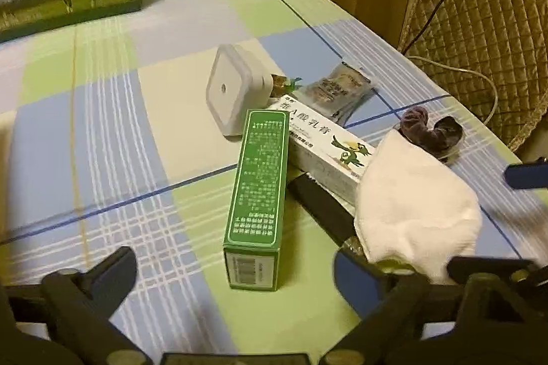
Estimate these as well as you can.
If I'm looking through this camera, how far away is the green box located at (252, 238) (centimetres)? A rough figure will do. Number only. 19
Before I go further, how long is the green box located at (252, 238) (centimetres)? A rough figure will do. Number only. 12
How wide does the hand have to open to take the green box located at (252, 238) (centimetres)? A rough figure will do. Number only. 3
